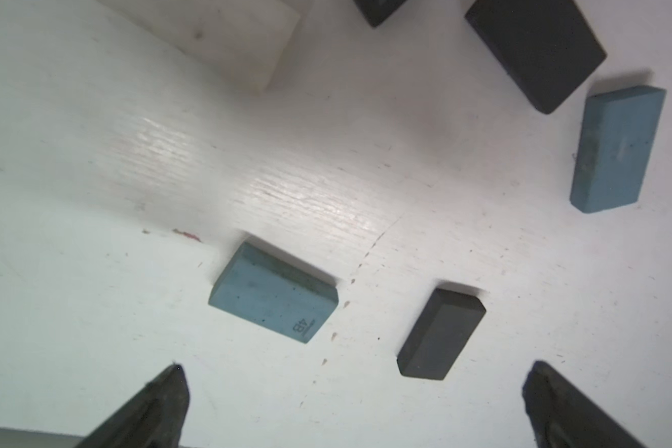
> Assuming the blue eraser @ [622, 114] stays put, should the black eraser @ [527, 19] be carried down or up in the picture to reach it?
Down.
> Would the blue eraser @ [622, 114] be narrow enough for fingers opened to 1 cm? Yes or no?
No.
